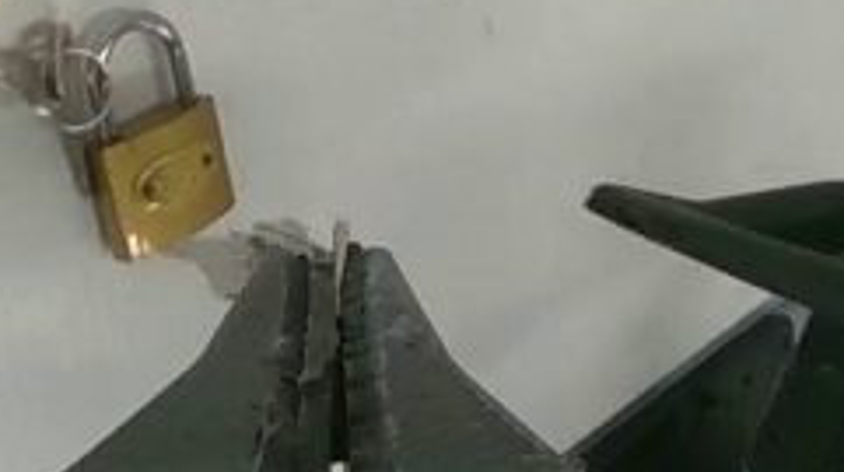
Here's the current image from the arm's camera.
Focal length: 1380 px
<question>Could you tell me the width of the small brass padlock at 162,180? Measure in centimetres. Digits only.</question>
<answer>3.5</answer>
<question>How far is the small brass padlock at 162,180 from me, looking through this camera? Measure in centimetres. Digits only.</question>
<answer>33.6</answer>
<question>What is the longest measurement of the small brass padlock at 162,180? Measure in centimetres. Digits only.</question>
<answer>5.9</answer>
